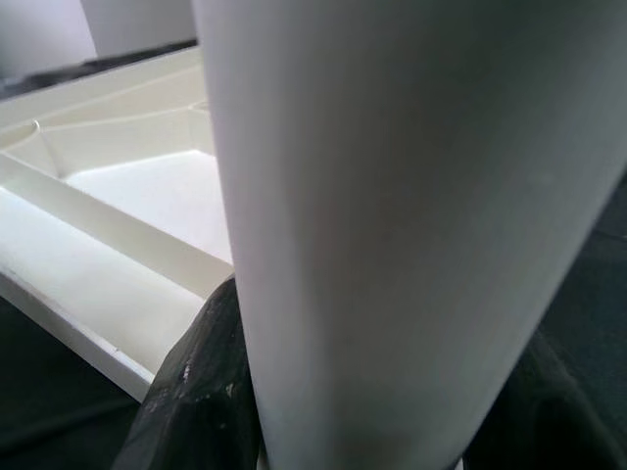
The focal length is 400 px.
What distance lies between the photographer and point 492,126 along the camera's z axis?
0.042 m

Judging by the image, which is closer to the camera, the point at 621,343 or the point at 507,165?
the point at 507,165

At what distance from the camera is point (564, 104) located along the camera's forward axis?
0.138 feet

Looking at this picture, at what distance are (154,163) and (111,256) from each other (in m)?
0.101

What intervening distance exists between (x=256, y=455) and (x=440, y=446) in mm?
29

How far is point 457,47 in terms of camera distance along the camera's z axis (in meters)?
0.039

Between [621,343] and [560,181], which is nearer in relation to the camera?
[560,181]

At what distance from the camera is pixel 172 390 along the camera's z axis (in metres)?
0.057

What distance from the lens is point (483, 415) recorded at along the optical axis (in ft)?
0.198

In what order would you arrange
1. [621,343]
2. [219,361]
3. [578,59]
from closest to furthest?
1. [578,59]
2. [219,361]
3. [621,343]

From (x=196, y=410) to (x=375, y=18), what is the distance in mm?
54

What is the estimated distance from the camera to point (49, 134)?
232 mm

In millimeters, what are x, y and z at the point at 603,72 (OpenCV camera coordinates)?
(30, -16, 41)

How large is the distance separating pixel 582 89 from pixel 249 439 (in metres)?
0.064

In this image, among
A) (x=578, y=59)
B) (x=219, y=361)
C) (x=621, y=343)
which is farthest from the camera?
(x=621, y=343)

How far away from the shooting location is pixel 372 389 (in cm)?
5.3

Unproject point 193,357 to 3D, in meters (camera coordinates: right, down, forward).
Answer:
(-0.018, 0.020, 0.061)

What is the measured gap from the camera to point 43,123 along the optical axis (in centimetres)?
24.3

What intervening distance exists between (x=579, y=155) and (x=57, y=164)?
0.860 ft

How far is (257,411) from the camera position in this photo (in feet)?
0.210

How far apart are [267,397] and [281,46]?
49 millimetres

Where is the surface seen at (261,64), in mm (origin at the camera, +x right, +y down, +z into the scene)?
(-6, -18, 44)
